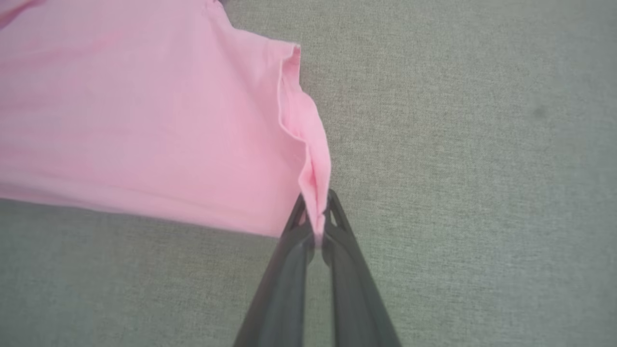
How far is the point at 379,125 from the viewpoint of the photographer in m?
0.17

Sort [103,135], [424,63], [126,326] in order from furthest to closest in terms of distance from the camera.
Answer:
1. [424,63]
2. [103,135]
3. [126,326]

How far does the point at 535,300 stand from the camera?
0.444ft

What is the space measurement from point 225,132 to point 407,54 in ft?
0.51

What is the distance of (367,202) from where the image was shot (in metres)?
0.15

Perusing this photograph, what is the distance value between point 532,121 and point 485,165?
2.25 inches

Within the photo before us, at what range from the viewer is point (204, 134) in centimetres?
16.4

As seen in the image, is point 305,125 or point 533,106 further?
point 533,106

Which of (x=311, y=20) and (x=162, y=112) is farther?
(x=311, y=20)

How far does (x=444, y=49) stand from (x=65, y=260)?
0.32m

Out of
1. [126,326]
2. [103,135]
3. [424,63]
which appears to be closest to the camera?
[126,326]

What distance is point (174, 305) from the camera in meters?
0.14

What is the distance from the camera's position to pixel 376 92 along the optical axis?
179 millimetres

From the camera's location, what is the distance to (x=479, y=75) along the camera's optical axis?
184 millimetres

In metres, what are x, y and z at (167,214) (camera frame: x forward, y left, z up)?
(0.153, 0.091, -0.027)

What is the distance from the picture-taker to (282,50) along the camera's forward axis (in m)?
0.17

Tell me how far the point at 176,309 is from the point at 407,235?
0.15 m

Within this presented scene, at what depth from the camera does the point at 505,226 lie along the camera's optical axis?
0.15 metres

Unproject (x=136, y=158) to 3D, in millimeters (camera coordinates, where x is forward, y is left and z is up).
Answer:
(158, 116, 9)

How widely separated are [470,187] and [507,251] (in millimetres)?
44

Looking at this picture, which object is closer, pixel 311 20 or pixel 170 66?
pixel 170 66

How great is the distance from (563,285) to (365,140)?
0.15 m

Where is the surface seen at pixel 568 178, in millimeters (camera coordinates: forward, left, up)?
(157, -179, -4)
